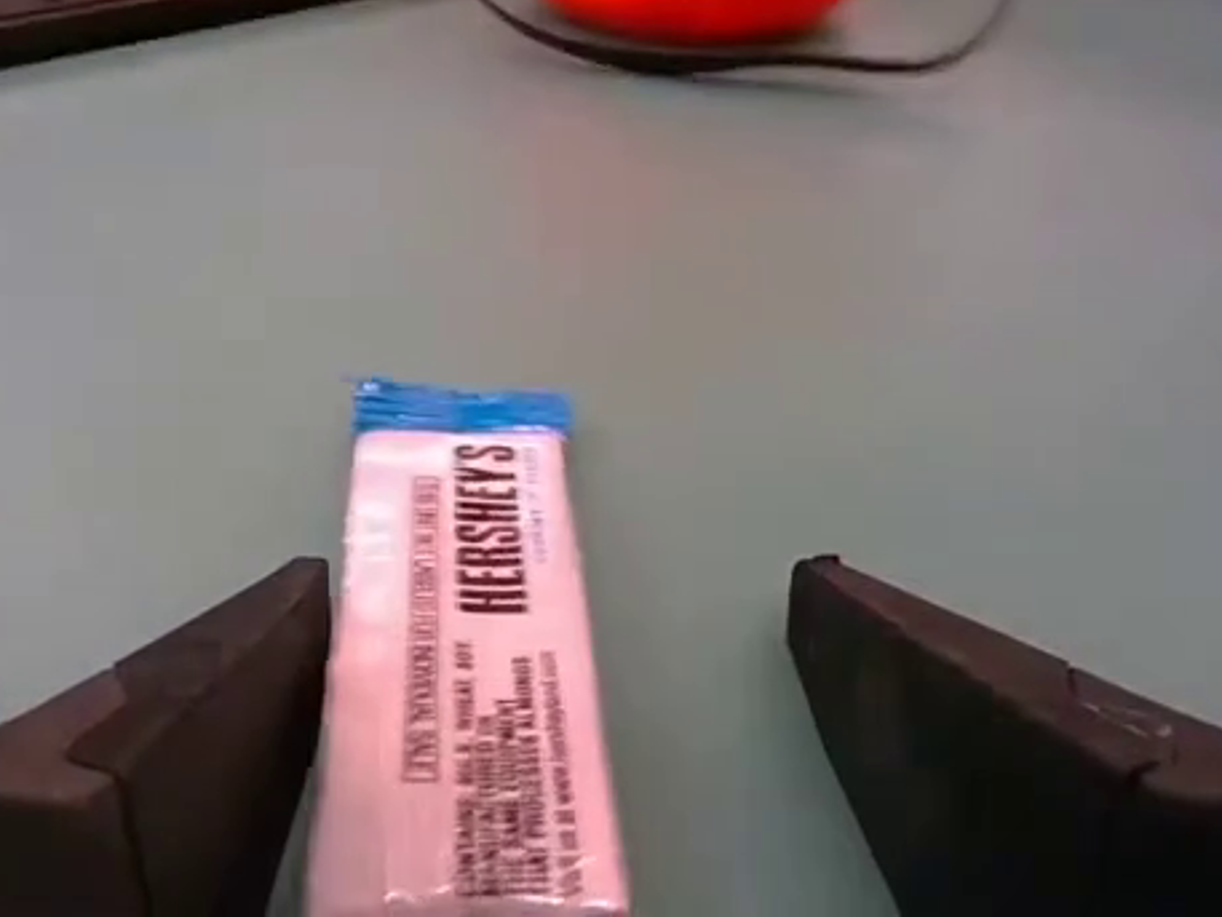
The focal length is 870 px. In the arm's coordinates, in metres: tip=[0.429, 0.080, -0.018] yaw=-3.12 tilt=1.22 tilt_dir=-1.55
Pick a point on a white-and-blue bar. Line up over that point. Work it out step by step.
White-and-blue bar: at (474, 653)
Going straight down, the gripper lands at: (566, 595)
Gap right in the image ≈ -0.011 m
Gap up in the image ≈ -0.013 m
Image right, in the arm's axes = (cos(yaw), sin(yaw)) = (cos(-3.12), sin(-3.12)) = (-1.000, -0.022)
Image up, in the arm's axes = (-sin(yaw), cos(yaw)) = (0.022, -1.000)
Move = gap right × image right + gap up × image up = -0.011 × (-1.000, -0.022) + (-0.013) × (0.022, -1.000) = (0.011, 0.013) m
Goal = tip + move = (0.429, 0.080) + (0.011, 0.013) = (0.440, 0.093) m
Length of the move = √(0.011² + 0.013²) = 0.017 m
Lined up before moving (within 0.02 m)? 0.017 < 0.02, so yes
